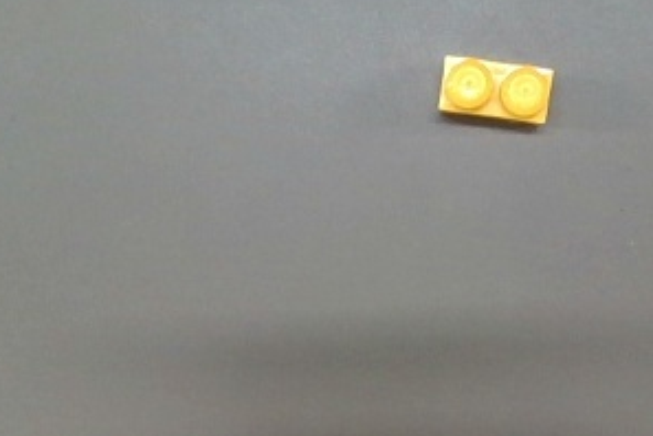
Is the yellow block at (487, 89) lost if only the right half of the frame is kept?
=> no
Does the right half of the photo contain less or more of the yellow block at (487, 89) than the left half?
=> more
